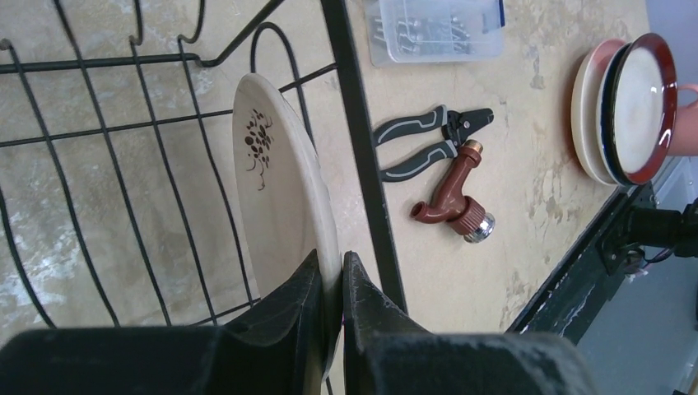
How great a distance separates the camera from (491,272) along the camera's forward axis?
0.43 metres

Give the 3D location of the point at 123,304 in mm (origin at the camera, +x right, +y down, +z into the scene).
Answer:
(-152, 70, 231)

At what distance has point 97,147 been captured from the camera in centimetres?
21.9

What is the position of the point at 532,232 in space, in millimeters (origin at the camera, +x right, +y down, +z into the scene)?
(238, 45, 471)

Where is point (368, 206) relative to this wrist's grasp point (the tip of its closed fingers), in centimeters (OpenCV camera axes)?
(1.4, -2.1, 0.4)

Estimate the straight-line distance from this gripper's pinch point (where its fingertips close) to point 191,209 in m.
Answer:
0.15

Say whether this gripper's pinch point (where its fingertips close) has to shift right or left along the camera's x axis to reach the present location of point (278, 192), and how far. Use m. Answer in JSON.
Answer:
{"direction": "left", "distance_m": 0.026}

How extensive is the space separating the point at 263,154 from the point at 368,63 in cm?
19.7

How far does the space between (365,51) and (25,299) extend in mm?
301

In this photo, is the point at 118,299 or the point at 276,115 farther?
the point at 118,299

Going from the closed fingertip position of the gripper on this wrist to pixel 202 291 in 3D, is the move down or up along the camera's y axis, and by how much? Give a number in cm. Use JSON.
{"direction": "down", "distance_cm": 4.3}

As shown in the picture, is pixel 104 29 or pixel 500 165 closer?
pixel 104 29

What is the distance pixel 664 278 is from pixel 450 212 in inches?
25.82

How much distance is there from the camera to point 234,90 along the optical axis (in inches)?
10.25

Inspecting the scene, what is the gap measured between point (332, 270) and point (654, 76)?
632mm

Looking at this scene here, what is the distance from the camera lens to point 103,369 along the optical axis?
31 mm

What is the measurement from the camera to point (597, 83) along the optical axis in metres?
0.46

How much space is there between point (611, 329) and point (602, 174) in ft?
0.96

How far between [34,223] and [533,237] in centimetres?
50.7

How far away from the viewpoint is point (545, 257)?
19.34 inches

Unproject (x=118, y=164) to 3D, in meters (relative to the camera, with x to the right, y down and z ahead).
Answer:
(-0.151, -0.022, 0.226)

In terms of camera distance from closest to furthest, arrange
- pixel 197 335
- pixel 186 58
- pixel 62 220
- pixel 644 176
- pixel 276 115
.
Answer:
pixel 197 335 → pixel 276 115 → pixel 62 220 → pixel 186 58 → pixel 644 176

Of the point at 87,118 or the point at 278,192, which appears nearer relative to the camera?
the point at 278,192

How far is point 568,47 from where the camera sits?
1.603ft

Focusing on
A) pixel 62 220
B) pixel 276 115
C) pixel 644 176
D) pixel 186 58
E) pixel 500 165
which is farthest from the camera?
pixel 644 176

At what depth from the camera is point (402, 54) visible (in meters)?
0.30

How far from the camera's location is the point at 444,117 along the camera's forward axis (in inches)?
14.14
